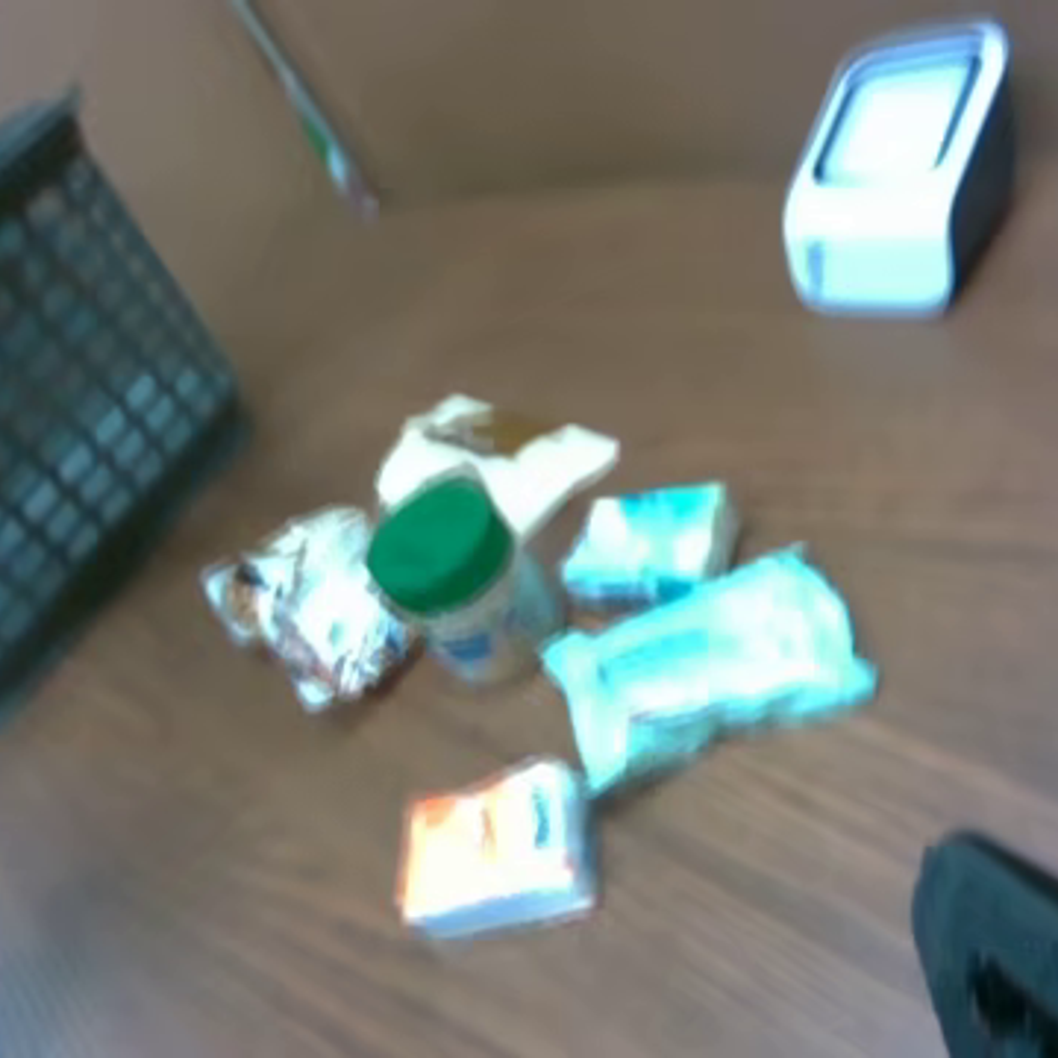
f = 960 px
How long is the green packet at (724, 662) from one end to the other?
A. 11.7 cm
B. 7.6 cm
A.
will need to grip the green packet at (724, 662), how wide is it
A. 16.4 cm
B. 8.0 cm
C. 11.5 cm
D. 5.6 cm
D.
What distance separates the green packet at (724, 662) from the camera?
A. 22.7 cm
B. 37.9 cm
B.
